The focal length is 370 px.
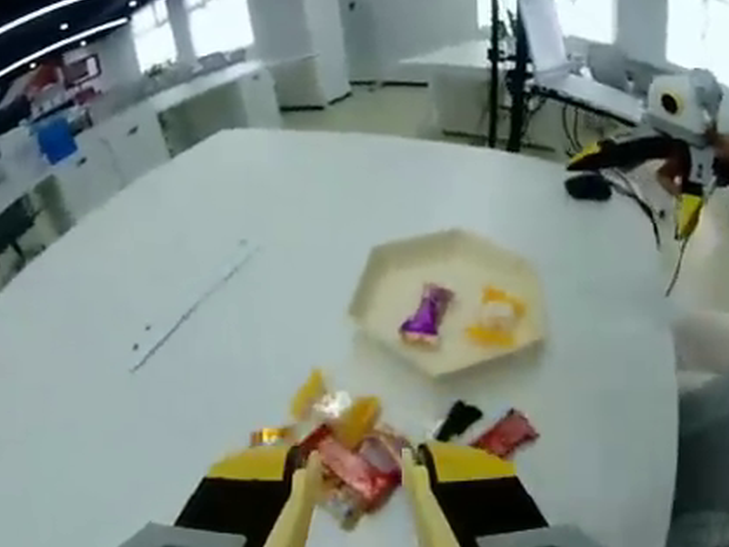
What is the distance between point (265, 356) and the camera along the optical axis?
37.3 centimetres

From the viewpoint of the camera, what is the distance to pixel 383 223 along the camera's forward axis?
21.42 inches

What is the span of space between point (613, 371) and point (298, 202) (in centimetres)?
53.8

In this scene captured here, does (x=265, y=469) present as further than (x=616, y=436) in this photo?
No

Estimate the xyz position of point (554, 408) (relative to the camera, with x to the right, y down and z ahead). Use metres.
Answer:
(0.174, 0.122, 0.289)

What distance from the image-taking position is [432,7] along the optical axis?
3.549 m

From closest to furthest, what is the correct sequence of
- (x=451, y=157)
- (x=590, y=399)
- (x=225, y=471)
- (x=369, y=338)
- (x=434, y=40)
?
(x=225, y=471)
(x=590, y=399)
(x=369, y=338)
(x=451, y=157)
(x=434, y=40)

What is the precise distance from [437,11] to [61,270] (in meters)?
4.593

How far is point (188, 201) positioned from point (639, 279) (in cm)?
81.5

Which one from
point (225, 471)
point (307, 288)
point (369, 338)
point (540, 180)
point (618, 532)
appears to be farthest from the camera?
point (540, 180)

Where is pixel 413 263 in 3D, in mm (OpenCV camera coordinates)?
(60, -12, 455)

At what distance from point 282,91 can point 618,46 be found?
4011mm

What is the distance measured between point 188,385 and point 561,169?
0.743m

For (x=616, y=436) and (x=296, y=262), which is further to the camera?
(x=296, y=262)

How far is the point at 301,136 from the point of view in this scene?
3.015ft

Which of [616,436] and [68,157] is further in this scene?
[68,157]

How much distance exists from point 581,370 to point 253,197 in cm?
60.1

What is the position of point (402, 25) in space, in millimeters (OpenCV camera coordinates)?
(489, -3107, 3840)

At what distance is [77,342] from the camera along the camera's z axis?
16.04 inches

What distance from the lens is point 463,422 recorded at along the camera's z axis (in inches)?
11.32

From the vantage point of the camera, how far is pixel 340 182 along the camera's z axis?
26.52 inches

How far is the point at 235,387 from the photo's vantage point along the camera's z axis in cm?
34.3

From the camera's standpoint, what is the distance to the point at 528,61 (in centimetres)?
76.6
